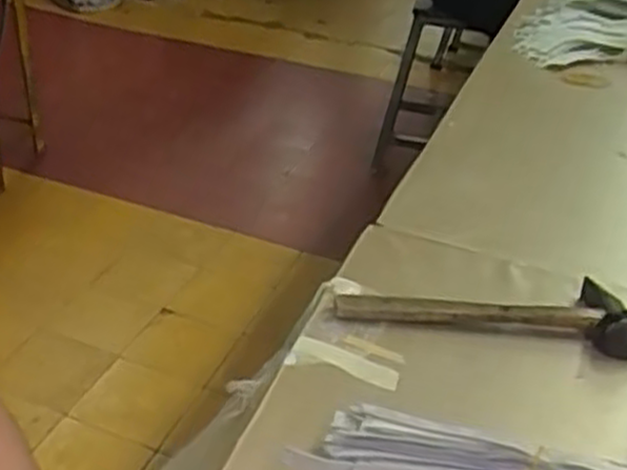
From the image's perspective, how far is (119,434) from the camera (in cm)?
152.9

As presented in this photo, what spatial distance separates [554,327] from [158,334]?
119.2 cm

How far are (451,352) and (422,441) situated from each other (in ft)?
0.51

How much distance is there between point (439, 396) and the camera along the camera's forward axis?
64.4 cm

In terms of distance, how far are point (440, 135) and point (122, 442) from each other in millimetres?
854

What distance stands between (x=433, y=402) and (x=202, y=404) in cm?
103.5

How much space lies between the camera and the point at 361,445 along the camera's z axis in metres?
0.52

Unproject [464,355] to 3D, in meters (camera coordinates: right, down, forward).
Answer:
(0.119, 0.096, 0.675)

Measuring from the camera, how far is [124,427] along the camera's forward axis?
5.153ft

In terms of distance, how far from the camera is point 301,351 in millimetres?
640

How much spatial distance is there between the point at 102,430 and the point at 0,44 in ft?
4.17

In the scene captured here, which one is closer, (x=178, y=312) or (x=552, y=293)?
(x=552, y=293)

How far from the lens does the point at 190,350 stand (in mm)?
1723

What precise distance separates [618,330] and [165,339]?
3.977ft

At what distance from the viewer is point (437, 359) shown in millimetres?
669

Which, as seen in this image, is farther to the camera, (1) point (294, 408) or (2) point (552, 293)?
(2) point (552, 293)

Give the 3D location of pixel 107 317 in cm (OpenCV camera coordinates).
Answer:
(-45.4, 18.1, 178.7)

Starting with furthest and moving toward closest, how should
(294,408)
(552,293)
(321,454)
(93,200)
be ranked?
(93,200) → (552,293) → (294,408) → (321,454)

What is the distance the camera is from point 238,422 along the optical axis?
651mm

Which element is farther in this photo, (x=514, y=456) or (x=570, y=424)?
(x=570, y=424)

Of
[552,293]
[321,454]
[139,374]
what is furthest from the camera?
[139,374]

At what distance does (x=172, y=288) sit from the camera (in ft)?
6.06

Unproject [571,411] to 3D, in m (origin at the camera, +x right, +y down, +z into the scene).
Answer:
(0.191, 0.132, 0.641)
